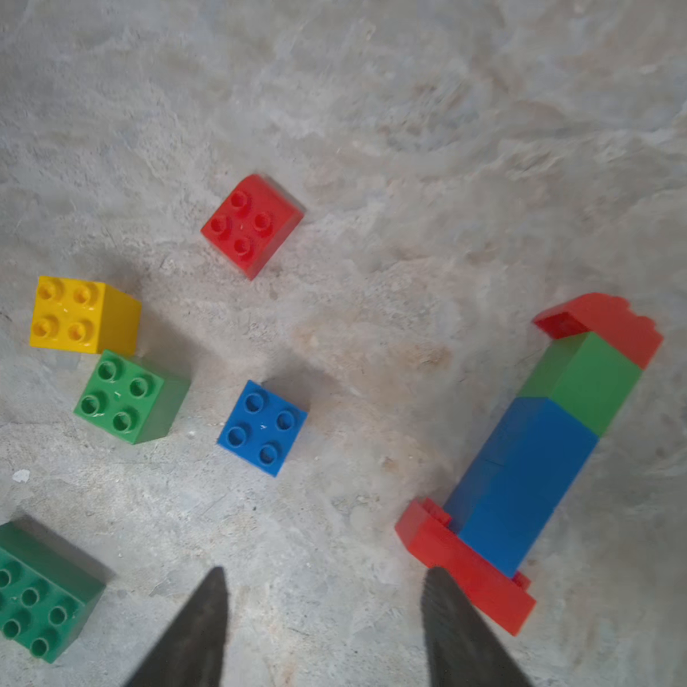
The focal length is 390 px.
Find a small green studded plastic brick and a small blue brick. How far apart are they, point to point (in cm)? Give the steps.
Small green studded plastic brick: at (20, 588), depth ≈ 19.1 cm
Small blue brick: at (265, 423), depth ≈ 18.0 cm
Difference in the image plane ≈ 14.6 cm
Depth difference = 19.1 − 18.0 = 1.1 cm
Straight-line distance = √(difference in the image plane² + depth difference²) = √(14.6² + 1.1²) = 14.6 cm
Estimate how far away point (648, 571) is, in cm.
22.0
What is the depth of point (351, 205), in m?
0.23
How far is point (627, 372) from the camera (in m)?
0.20
